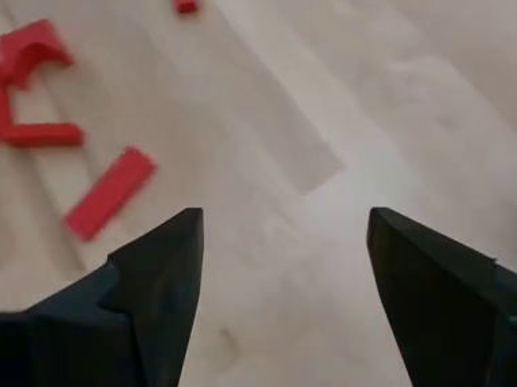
the red block at pixel (131, 170) depth estimate (inches)	15.2
the red block at pixel (131, 170) width estimate (inches)	1.2
the red block at pixel (131, 170) tip-to-tip length (inches)	3.4
